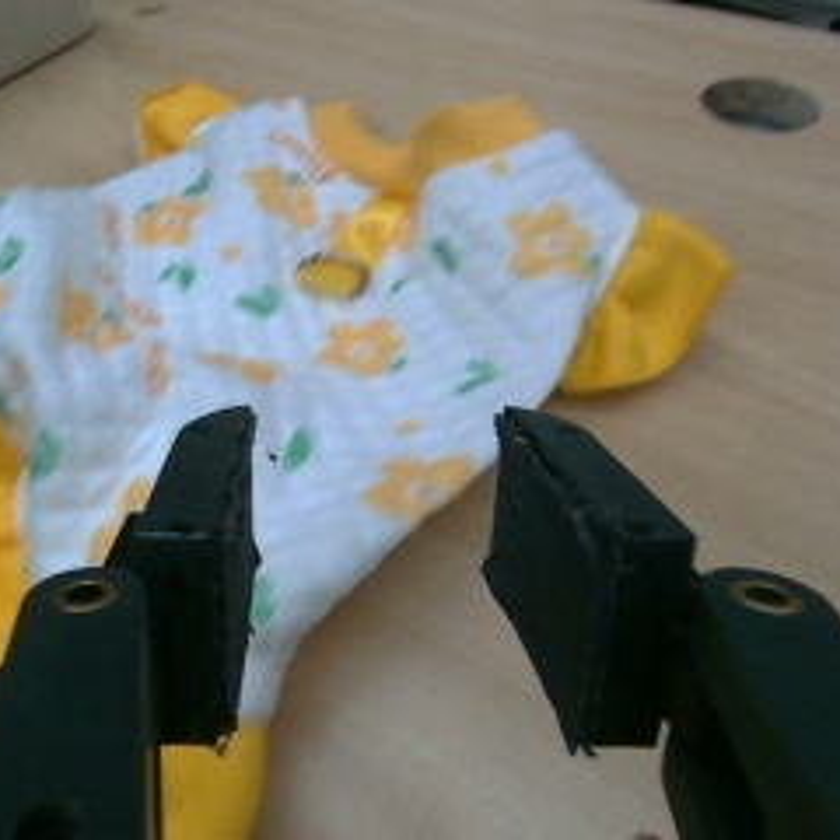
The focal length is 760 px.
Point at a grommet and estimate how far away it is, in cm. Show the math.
Position in the image: (757, 103)
Opposite edges: (705, 105), (820, 105)
Size in pixels = 820 − 705 = 115 px
Real size ≈ 5.0 cm
Depth = focal length × real size ÷ size in pixels = 760 × 5.0 ÷ 115 = 33.0 cm
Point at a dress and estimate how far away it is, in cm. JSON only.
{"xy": [271, 330], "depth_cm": 24.9}
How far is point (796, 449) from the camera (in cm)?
21.9
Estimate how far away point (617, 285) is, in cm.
23.1
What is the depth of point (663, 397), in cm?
23.5
